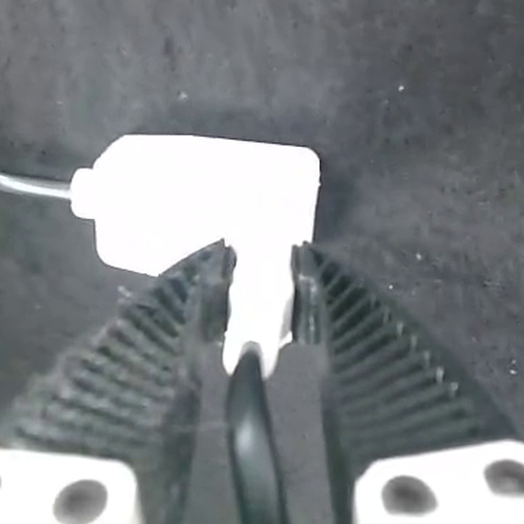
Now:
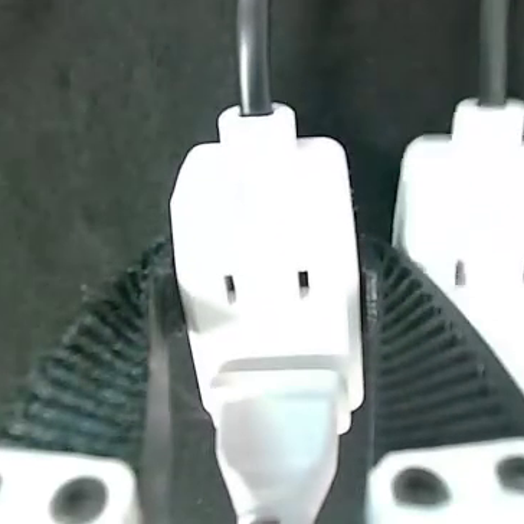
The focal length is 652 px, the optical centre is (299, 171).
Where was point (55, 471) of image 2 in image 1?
on the gripper
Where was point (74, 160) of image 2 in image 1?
out of view
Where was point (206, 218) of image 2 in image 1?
out of view
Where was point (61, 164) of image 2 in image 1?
out of view
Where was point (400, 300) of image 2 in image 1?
on the gripper
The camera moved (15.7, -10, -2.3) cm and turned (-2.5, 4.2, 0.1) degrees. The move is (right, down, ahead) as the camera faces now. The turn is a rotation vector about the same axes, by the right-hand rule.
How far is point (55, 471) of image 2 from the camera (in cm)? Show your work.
In image 1: it moves with the camera, so can't triangulate
Depth by eye ≈ 7.4 cm
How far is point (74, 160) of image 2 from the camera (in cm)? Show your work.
In image 1: out of view, so can't triangulate
Depth by eye ≈ 12.3 cm
